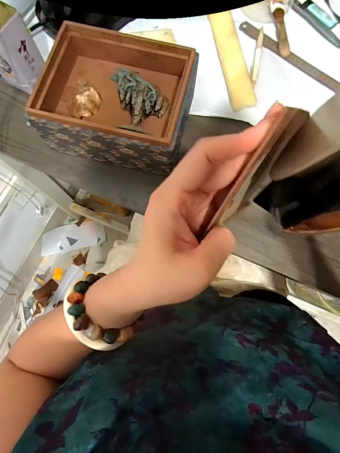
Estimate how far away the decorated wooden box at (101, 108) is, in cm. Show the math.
Edge pixels: (37, 81), (188, 113)
Physical span parallel to the image plane ≈ 24.5 cm
Span in the image = √((188 - 37)² + (113 - 81)²) = 154 px
Focal length ≈ 250 px
Depth = focal length · physical span / span in the image = 250 · 24.5 / 154 = 39.8 cm
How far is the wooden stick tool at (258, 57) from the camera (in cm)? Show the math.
Edge pixels: (262, 27), (253, 85)
Physical span parallel to the image plane ≈ 11.3 cm
Span in the image = √((262 - 253)² + (85 - 27)²) = 59 px
Depth = focal length · physical span / span in the image = 250 · 11.3 / 59 = 47.9 cm
